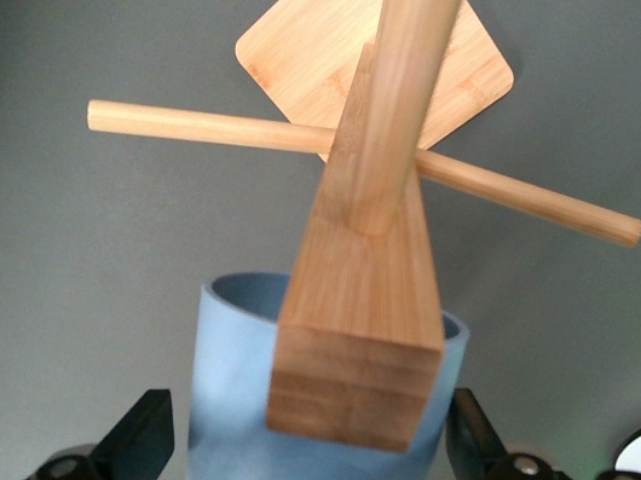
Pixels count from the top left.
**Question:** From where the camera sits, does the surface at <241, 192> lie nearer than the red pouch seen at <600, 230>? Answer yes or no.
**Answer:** I don't see any red pouch in this image.

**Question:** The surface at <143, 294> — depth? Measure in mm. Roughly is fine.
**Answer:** Roughly 510 mm

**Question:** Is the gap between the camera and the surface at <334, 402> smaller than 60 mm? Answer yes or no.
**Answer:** No

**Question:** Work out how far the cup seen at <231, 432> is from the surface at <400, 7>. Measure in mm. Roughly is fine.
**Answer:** Roughly 91 mm

